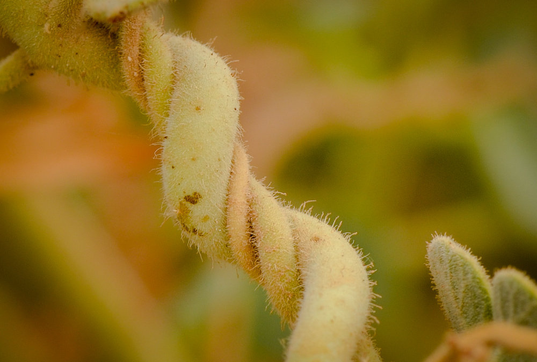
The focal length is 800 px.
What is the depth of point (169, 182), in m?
0.060
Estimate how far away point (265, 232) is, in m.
0.061
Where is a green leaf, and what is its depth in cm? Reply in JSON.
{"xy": [459, 283], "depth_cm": 5.9}
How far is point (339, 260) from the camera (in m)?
0.058
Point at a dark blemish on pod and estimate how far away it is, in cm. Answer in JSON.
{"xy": [187, 219], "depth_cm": 6.0}
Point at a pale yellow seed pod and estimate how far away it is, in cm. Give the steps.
Location: (200, 143)
Endpoints: (196, 42), (203, 251)
Apparent size = sqrt((203 - 196)**2 + (251 - 42)**2) = 209 px
Physical size ~ 1.6 cm
Distance from the camera = focal length * physical size / apparent size = 800 * 1.6 / 209 = 6.1 cm
